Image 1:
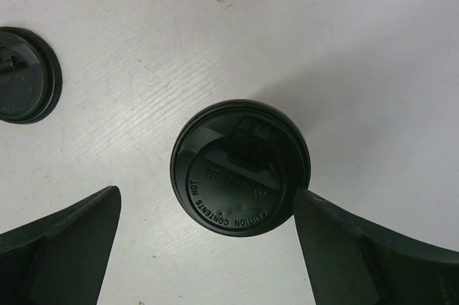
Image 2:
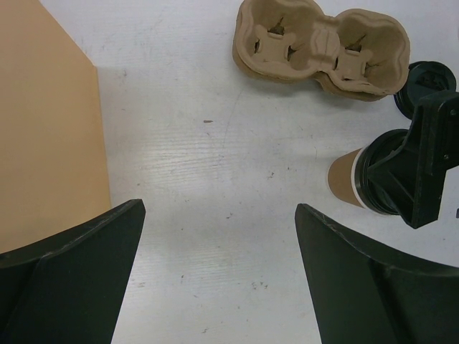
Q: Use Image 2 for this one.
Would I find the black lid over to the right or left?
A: right
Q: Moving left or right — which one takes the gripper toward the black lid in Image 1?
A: left
